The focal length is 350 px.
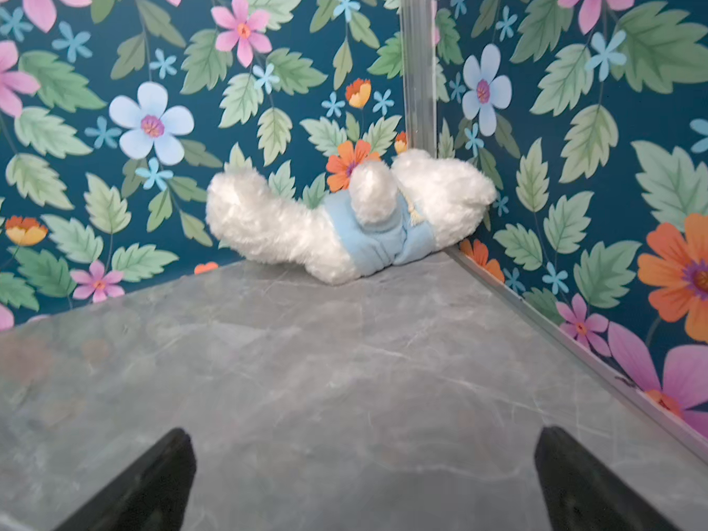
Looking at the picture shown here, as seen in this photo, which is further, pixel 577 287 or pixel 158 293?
pixel 158 293

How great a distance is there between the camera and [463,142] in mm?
439

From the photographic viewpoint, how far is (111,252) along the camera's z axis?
0.452m

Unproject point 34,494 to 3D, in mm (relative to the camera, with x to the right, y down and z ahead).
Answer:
(-220, 146, 252)

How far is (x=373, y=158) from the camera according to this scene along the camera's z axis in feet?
1.624

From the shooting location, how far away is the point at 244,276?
45.9 centimetres

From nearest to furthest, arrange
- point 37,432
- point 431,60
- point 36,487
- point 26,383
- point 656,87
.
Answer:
point 656,87 < point 36,487 < point 37,432 < point 26,383 < point 431,60

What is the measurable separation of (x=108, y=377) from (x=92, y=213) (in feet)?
0.657

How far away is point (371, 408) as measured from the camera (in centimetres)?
27.1

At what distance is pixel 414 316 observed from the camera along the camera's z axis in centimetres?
35.2

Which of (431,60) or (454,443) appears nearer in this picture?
(454,443)

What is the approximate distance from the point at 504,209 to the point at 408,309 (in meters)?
0.157

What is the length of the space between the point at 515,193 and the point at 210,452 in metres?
0.359

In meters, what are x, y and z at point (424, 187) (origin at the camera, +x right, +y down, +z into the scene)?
(0.075, -0.077, 0.365)

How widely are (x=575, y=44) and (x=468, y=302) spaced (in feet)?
0.743

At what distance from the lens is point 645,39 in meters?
0.233

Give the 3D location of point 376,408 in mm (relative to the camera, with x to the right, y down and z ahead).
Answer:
(17, 100, 271)

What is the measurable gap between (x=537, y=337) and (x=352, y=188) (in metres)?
0.202

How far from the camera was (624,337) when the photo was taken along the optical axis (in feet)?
0.984

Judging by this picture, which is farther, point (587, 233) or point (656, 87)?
point (587, 233)

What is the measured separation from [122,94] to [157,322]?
241mm

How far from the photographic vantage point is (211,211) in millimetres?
311

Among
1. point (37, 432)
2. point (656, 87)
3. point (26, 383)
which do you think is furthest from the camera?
point (26, 383)
